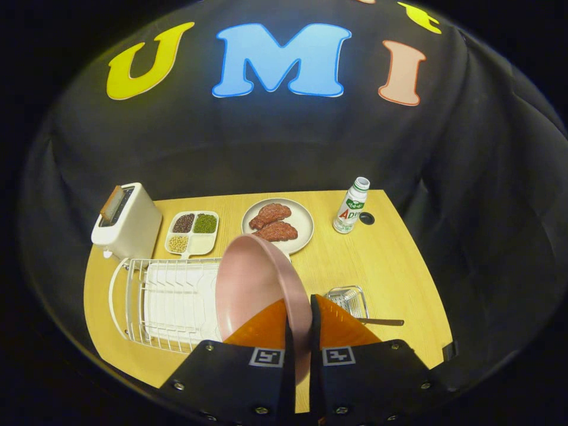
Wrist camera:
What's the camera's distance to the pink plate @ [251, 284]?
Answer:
21.3 centimetres
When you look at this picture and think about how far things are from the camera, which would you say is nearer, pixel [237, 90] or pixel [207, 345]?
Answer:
Pixel [207, 345]
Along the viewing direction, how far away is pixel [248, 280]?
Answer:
21.6 centimetres
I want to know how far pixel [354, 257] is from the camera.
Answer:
48.6 centimetres
